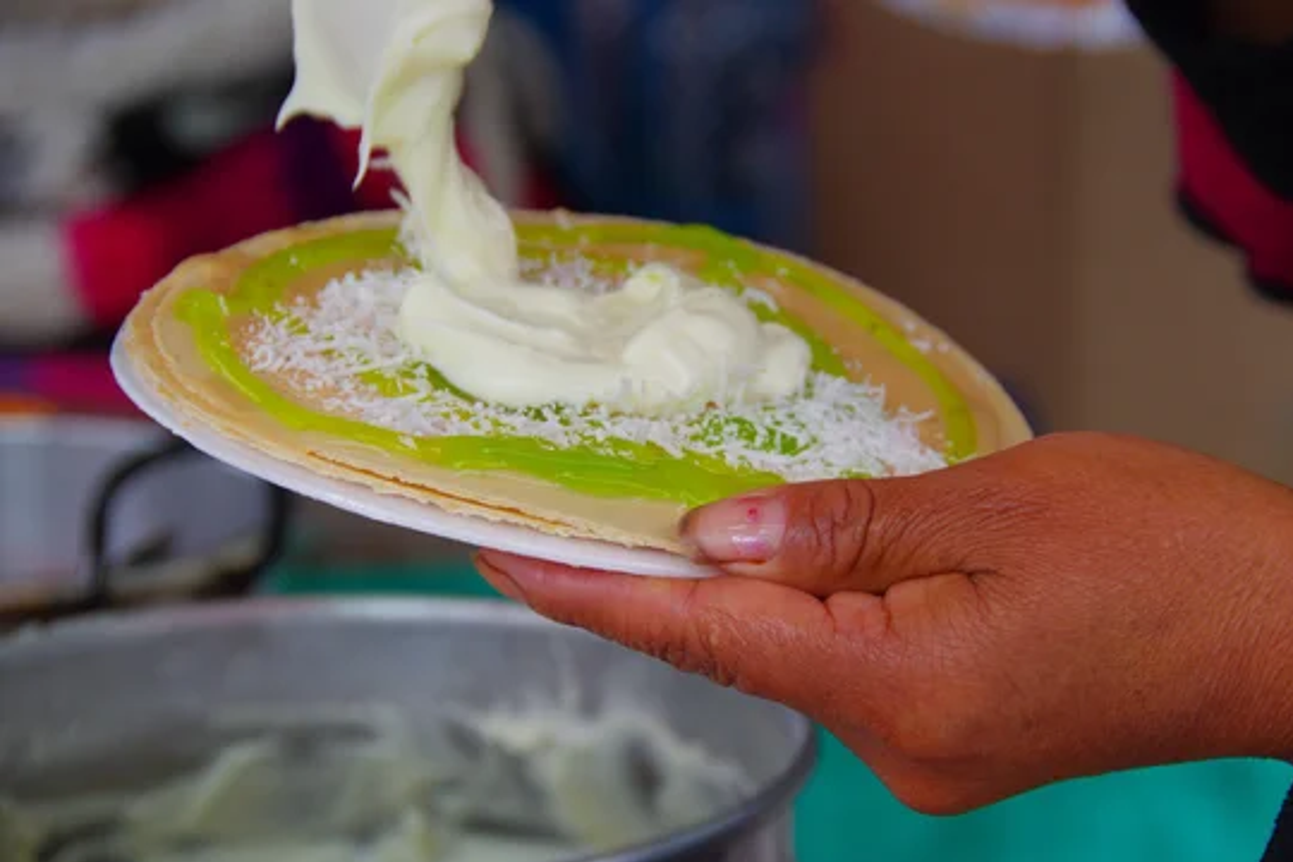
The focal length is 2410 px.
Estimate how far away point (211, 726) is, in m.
0.52
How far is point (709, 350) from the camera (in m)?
0.44
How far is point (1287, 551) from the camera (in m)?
0.41
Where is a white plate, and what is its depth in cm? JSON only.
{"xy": [398, 506], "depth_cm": 39.6}
